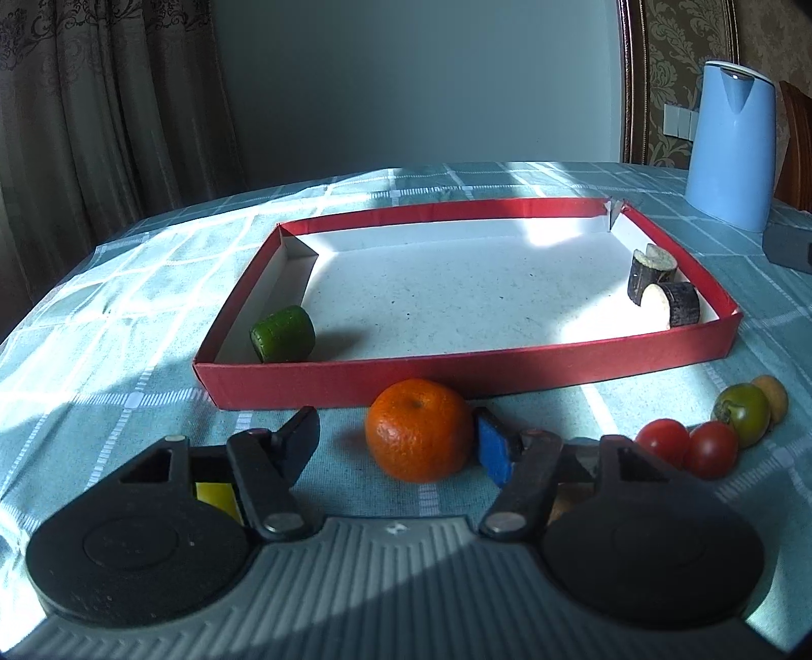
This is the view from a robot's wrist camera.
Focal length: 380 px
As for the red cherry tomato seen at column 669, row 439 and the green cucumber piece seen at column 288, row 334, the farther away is the green cucumber piece.
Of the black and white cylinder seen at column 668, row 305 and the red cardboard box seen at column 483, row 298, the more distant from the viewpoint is the red cardboard box.
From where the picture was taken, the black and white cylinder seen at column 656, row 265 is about 20.6 centimeters away.
